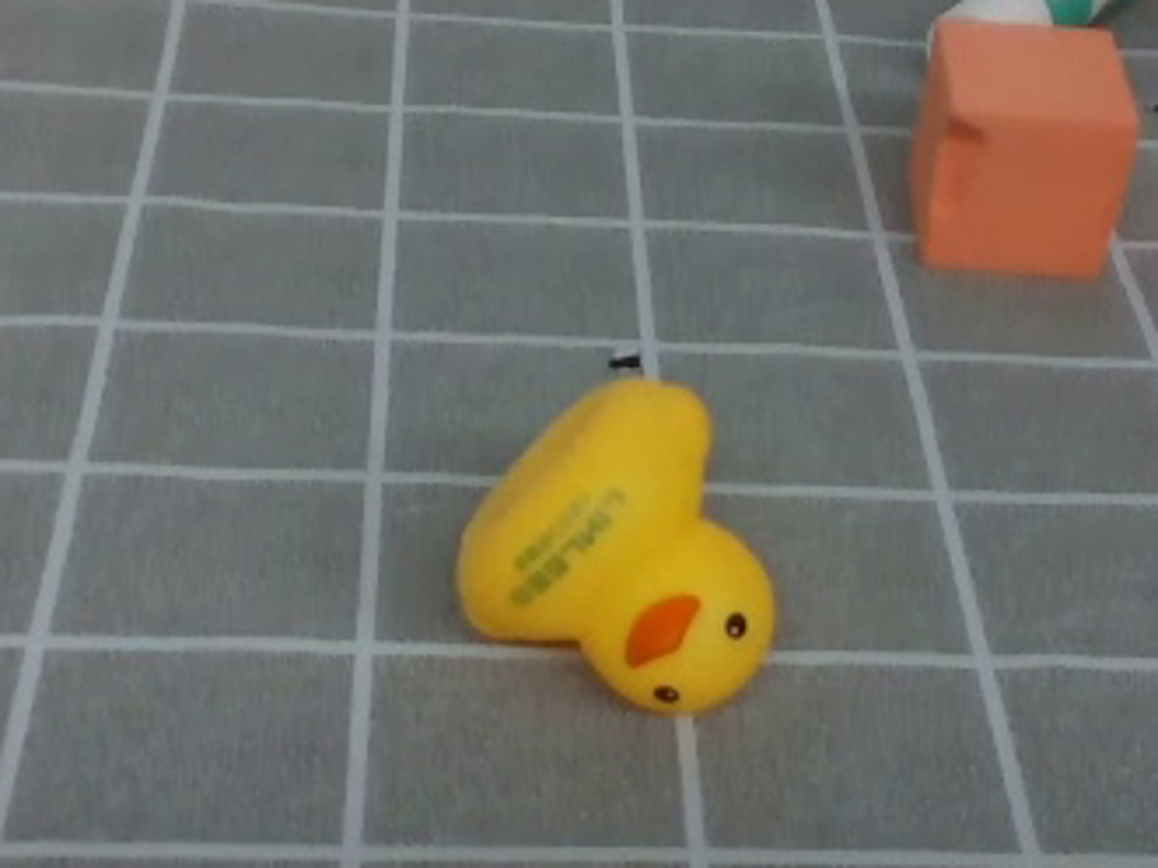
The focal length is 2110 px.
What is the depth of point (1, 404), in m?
0.367
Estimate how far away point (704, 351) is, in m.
0.395
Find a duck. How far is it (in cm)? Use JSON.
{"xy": [585, 551], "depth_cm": 30.4}
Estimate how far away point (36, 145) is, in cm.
42.9
